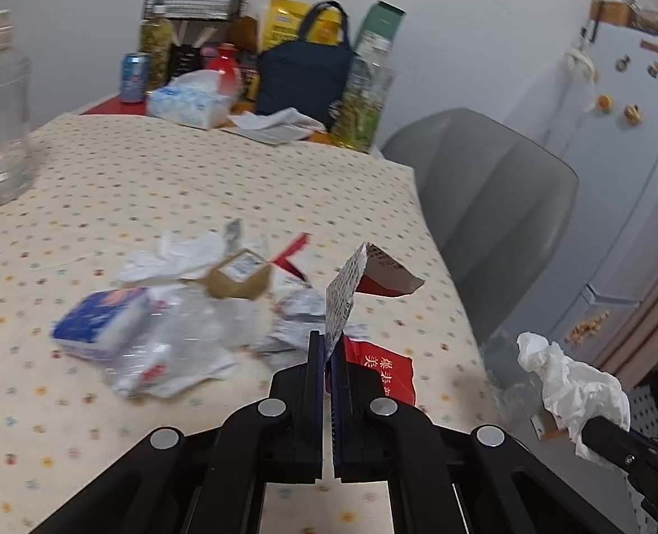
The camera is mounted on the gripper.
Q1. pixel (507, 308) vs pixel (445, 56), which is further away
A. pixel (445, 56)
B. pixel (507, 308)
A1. A.

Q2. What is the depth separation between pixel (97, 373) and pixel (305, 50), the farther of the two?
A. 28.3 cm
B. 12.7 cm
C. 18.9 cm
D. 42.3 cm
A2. D.

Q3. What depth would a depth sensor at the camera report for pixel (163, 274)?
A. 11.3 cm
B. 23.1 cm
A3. B.

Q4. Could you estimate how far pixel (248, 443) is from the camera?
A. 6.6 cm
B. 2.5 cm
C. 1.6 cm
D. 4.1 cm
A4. A.

